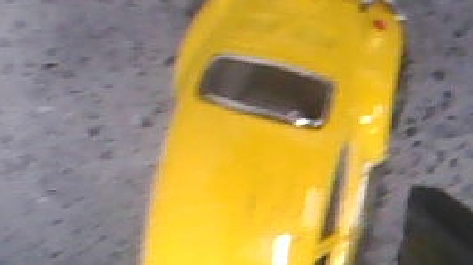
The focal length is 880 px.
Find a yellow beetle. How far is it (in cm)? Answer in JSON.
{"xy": [287, 67], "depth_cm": 16.3}
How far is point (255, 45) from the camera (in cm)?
16.7
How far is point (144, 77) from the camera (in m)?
0.210
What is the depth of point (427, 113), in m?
0.186
